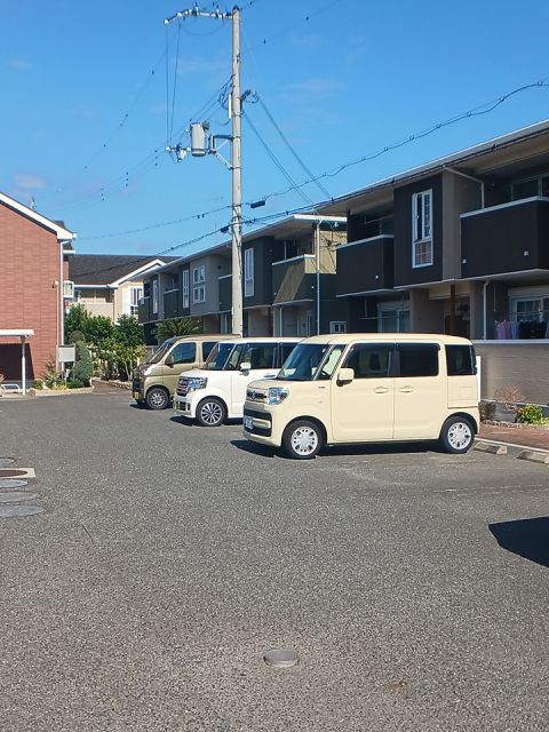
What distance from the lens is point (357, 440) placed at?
1384cm

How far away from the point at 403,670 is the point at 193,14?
91.7ft

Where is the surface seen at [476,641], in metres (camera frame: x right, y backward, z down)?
(1.28, -5.34, 1.74)

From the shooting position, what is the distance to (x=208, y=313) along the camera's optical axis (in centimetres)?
4369

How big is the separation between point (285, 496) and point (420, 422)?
457 centimetres

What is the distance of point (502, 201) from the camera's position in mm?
22500

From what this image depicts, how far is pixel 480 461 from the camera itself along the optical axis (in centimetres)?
1356

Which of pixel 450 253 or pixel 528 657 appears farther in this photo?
pixel 450 253

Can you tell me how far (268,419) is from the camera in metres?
13.5

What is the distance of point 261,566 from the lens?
23.1ft

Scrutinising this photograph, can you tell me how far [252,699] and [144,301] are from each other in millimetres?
52349

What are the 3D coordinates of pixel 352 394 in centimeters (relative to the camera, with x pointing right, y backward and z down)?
(127, -1375, 46)

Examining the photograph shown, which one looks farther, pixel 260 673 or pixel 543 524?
pixel 543 524

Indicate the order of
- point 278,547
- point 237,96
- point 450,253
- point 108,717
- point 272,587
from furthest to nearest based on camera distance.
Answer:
point 237,96
point 450,253
point 278,547
point 272,587
point 108,717

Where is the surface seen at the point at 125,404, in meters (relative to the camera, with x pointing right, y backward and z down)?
(-4.67, -26.44, 1.20)

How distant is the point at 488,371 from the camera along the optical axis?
19.6 metres

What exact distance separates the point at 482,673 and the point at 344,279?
23.4 m

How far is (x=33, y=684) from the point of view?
4.61m

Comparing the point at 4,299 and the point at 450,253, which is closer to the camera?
the point at 450,253

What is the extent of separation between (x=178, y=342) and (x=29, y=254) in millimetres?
14515

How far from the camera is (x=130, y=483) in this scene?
1117 cm

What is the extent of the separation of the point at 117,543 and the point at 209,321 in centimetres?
3943

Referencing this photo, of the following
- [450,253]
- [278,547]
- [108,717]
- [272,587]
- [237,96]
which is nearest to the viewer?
[108,717]
